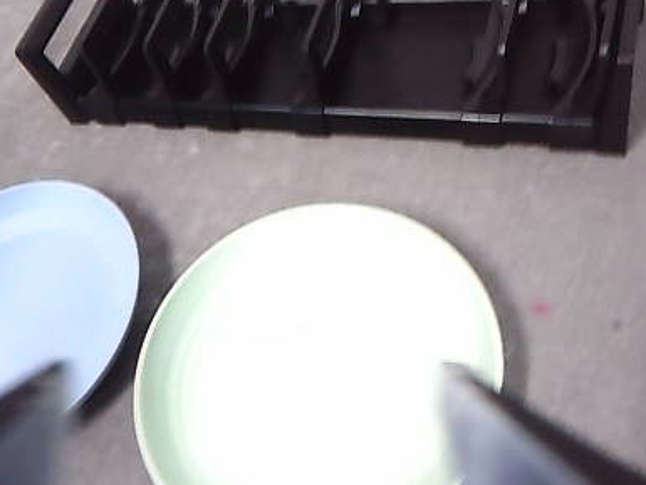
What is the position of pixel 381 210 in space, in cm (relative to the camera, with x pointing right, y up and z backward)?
(3.4, 1.9, -44.5)

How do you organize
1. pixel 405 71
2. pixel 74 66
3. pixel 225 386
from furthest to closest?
pixel 74 66 → pixel 405 71 → pixel 225 386

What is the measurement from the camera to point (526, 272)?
42.6 centimetres

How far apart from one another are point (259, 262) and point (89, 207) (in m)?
0.131

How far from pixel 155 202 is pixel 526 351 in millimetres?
267

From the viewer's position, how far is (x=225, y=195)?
0.510 m

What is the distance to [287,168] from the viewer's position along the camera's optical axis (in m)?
0.508

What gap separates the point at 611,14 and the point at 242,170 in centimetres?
24.3

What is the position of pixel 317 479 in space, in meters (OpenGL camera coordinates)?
(-0.003, -0.123, -0.395)

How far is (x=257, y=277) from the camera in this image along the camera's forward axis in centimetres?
46.8

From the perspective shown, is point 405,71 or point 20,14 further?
point 20,14

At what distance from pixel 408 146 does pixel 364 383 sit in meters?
0.161

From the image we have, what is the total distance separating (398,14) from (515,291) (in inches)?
8.85

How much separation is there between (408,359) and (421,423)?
0.036m

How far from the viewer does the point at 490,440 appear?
0.373 feet

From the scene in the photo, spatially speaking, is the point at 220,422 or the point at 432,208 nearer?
the point at 220,422

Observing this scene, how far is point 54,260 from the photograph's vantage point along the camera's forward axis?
514mm

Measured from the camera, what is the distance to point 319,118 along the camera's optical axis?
1.638ft

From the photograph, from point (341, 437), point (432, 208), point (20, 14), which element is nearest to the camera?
point (341, 437)

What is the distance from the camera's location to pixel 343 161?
0.499 m

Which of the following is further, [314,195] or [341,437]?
[314,195]

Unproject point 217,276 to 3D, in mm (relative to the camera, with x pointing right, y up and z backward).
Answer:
(-66, -21, -470)

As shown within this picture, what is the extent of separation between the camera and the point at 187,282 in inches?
18.03
